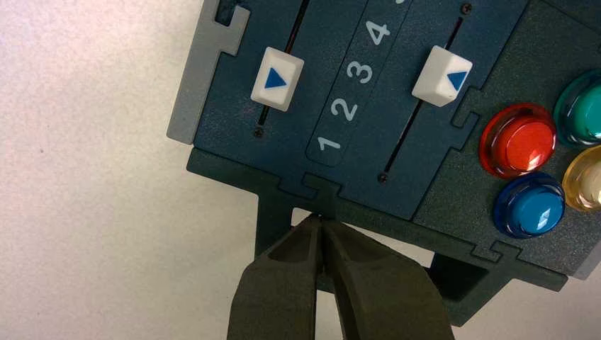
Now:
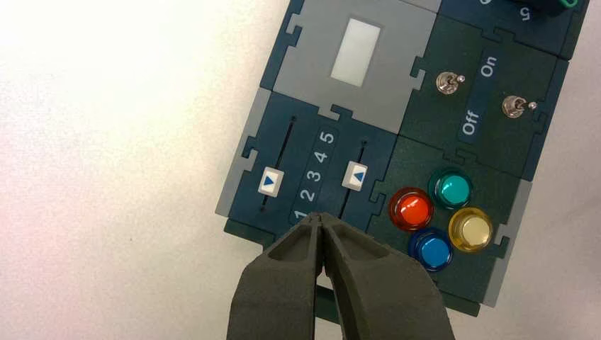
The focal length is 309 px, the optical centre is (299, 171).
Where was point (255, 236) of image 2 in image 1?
[245, 179]
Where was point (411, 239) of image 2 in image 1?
[503, 190]
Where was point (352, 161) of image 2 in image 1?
[438, 46]
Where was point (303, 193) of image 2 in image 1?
[337, 104]
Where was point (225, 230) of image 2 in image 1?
[190, 168]
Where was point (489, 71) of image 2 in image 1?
out of view
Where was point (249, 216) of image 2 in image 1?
[234, 144]
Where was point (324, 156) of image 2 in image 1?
[384, 31]
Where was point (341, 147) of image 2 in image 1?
[419, 15]
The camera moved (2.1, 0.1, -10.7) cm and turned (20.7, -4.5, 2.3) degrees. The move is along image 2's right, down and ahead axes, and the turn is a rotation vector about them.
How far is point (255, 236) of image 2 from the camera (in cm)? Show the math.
Match in image 1: (245, 179)
Lens distortion: small
With the camera's turn undone = (245, 179) rotated by (-20.7, 4.5, -2.3) degrees = (269, 298)
Disparity in y = 298 - 236 = 62 px
Pixels from centre = 298 - 171 = 127 px
Depth = (focal length * move down - pixels from centre * move ahead) / disparity = (309 * 0.1 - 127 * (-10.7)) / 62 = (30.9 - (-1358.9)) / 62 = 1389.8 / 62 = 22.4 cm
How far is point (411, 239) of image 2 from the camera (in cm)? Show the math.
Match in image 1: (503, 190)
Lens distortion: small
With the camera's turn undone = (503, 190) rotated by (-20.7, 4.5, -2.3) degrees = (565, 305)
Disparity in x = 565 - 411 = 154 px
Pixels from centre = 565 - 299 = 266 px
Depth = (focal length * move right - pixels from centre * move ahead) / disparity = (309 * 2.1 - 266 * (-10.7)) / 154 = (648.9 - (-2846.2)) / 154 = 3495.1 / 154 = 22.7 cm
